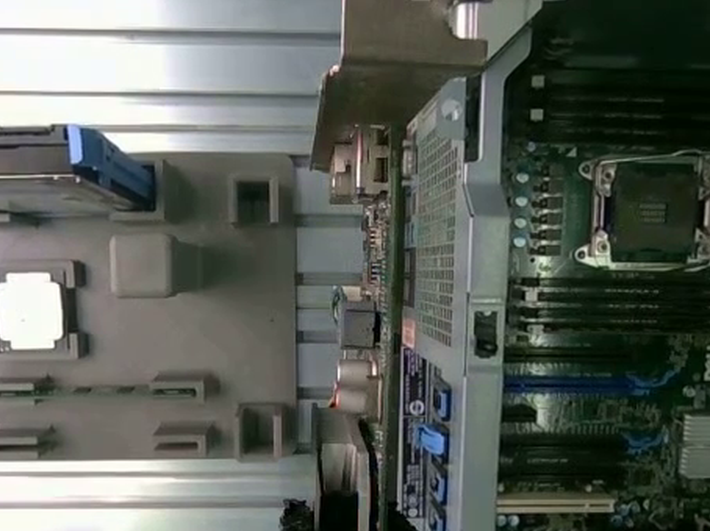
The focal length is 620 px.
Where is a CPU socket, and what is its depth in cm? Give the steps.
Location: (654, 202)
Edge pixels: (648, 156), (648, 269)
Apparent size = 269 − 156 = 113 px
Physical size ≈ 7.4 cm
Depth = focal length × physical size ÷ apparent size = 620 × 7.4 ÷ 113 = 40.6 cm
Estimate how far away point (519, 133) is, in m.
0.396
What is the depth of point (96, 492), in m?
0.437
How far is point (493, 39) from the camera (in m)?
0.251
